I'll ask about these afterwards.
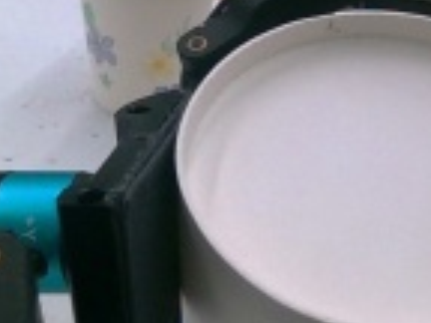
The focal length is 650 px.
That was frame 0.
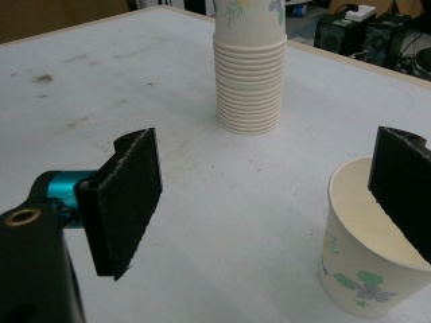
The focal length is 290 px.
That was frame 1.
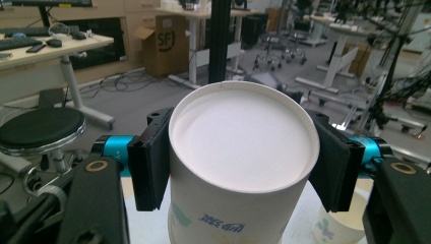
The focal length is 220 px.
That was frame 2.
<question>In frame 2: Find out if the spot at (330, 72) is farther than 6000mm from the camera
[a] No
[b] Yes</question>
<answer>[a] No</answer>
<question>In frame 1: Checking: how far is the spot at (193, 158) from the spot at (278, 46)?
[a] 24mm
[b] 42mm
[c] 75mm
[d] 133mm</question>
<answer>[d] 133mm</answer>
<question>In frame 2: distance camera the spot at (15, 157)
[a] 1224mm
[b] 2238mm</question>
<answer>[a] 1224mm</answer>
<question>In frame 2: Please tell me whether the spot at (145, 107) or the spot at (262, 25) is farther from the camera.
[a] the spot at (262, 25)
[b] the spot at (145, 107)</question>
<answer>[a] the spot at (262, 25)</answer>
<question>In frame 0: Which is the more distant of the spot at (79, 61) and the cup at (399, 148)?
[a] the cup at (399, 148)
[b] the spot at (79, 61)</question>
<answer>[b] the spot at (79, 61)</answer>
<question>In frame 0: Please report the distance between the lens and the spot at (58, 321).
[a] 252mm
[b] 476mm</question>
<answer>[a] 252mm</answer>
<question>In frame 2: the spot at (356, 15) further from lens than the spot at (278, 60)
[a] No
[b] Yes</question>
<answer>[a] No</answer>
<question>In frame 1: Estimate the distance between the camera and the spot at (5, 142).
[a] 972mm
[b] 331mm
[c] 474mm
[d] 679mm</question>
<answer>[b] 331mm</answer>
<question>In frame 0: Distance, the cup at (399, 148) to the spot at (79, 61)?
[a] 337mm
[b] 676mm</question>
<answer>[a] 337mm</answer>
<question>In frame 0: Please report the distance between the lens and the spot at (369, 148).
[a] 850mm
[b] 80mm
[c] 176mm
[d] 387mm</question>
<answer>[b] 80mm</answer>
